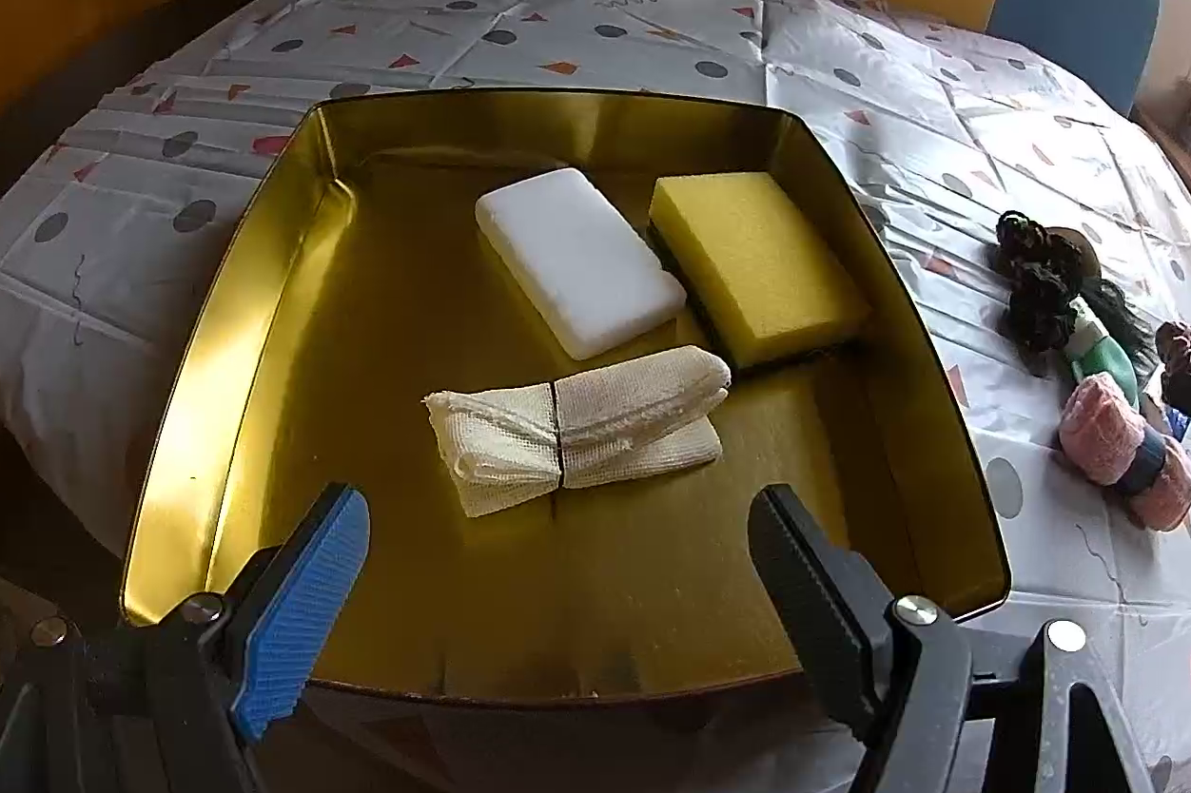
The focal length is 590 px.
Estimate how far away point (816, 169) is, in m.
0.28
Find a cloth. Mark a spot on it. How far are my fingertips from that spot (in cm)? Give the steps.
Where the fingertips would meet: pixel (556, 480), depth ≈ 13.1 cm
Cloth: pixel (625, 420), depth ≈ 19.9 cm
Forward = object depth − fingertip depth = 19.9 − 13.1 = 6.8 cm
Right of the fingertips ≈ 2.4 cm
Down from the fingertips ≈ -0.3 cm
Straight-line distance = √(forward² + right² + down²) = √(6.8² + 2.4² + (-0.3)²) = 7.2 cm
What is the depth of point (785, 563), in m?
0.09
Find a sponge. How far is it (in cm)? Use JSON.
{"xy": [772, 287], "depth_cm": 23.7}
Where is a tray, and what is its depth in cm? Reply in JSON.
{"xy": [361, 292], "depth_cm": 26.9}
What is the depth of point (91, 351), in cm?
23.5
